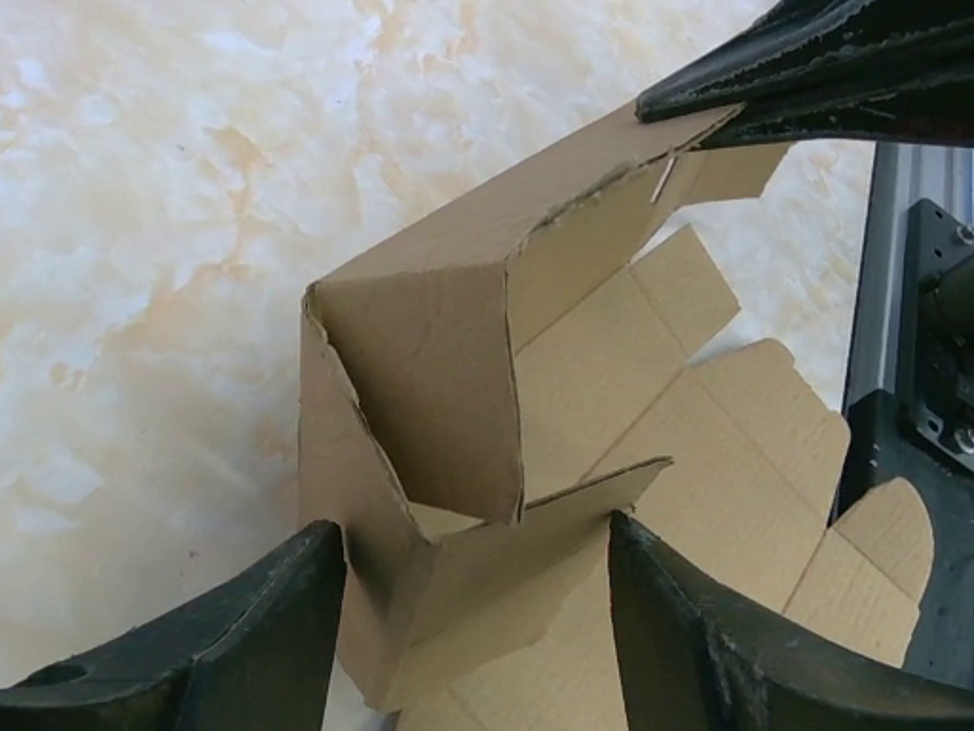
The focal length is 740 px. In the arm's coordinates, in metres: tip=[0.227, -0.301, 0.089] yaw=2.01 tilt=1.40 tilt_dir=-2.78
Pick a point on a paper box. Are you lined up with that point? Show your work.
Paper box: pixel (485, 354)
Spot straight below the gripper: (472, 537)
Gap right in the picture ≈ -0.018 m
Gap up in the picture ≈ 0.009 m
Picture right, in the arm's axes = (cos(yaw), sin(yaw)) = (cos(2.01), sin(2.01)) = (-0.425, 0.905)
Picture up, in the arm's axes = (-sin(yaw), cos(yaw)) = (-0.905, -0.425)
Move = gap right × picture right + gap up × picture up = -0.018 × (-0.425, 0.905) + 0.009 × (-0.905, -0.425) = (0.000, -0.020) m
New position = tip + move = (0.227, -0.301) + (0.000, -0.020) = (0.227, -0.321) m
Distance to move = √(0.000² + (-0.020)²) = 0.02000 m
Lined up (within 0.02 m)? 0.02000 ≥ 0.02, so no
